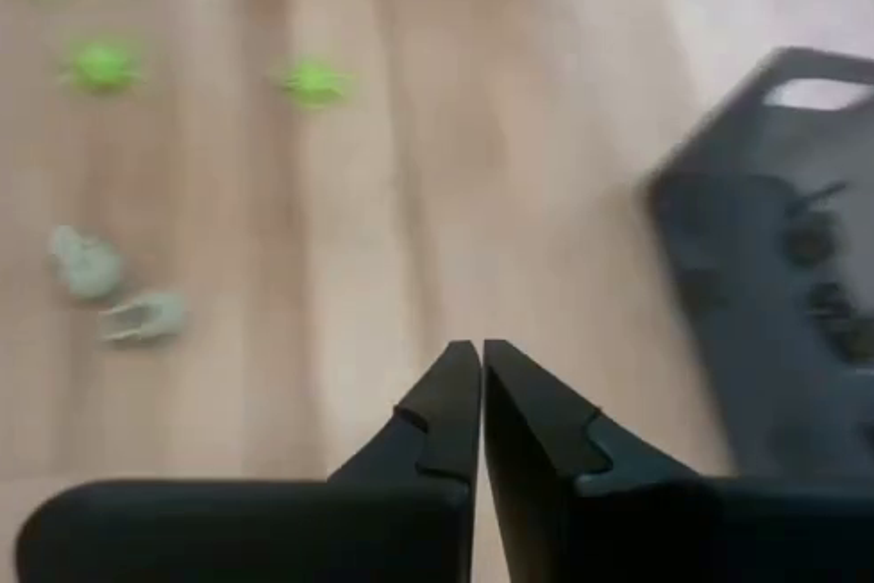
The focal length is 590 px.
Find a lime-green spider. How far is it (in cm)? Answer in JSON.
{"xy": [315, 84], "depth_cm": 24.1}
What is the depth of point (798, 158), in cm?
31.2
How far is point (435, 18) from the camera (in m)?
0.286
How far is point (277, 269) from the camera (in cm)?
20.8
